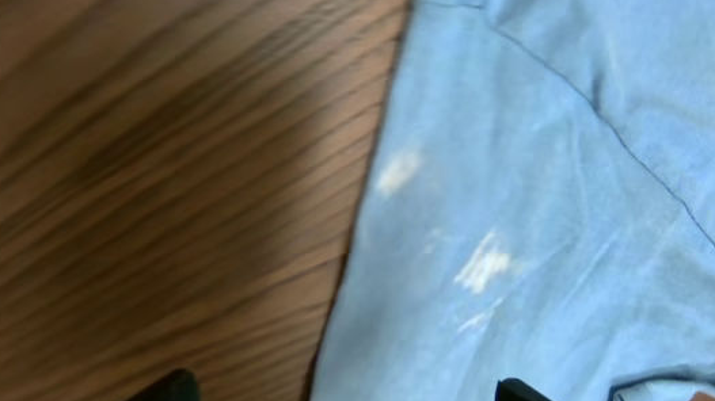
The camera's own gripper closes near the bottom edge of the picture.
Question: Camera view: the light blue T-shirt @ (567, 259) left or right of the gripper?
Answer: right

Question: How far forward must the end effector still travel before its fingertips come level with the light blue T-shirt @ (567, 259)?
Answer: 87 mm

